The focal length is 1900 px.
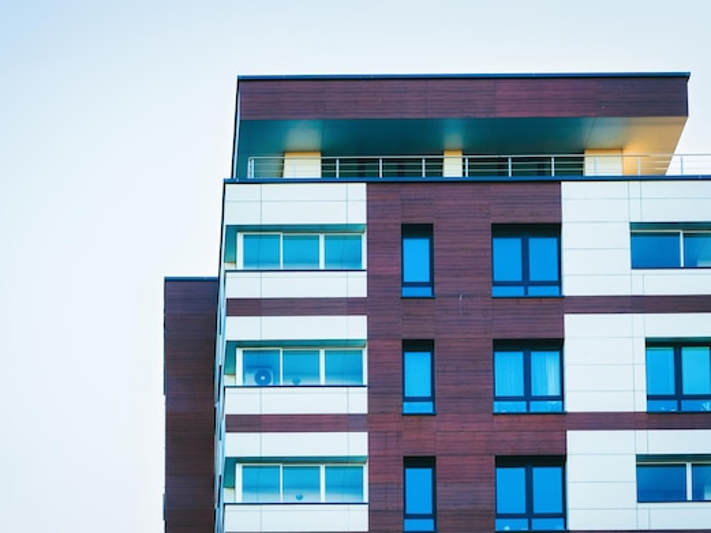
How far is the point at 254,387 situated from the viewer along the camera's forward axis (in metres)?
56.1

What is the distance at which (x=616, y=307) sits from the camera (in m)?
56.4

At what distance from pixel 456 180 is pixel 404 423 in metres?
7.51

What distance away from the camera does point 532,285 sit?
56.9 meters

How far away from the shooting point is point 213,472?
241 ft

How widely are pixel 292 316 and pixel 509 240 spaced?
6.96 meters

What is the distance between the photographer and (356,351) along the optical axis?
185ft

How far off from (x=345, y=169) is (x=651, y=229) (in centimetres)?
1056

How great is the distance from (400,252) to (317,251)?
2524 mm

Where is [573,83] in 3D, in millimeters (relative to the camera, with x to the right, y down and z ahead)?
(6901, -5780, 60169)

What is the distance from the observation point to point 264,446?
55.6 meters

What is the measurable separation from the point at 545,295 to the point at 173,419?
2230 cm

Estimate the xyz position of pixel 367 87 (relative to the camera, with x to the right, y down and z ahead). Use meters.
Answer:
(0.39, -5.66, 60.28)

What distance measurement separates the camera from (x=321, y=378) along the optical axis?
5640 cm

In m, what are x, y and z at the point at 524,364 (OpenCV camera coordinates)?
(5.02, 2.91, 56.42)

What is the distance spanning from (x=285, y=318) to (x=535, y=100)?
10903mm

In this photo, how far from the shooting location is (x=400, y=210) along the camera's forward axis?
188 feet

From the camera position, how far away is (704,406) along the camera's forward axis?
5624 centimetres
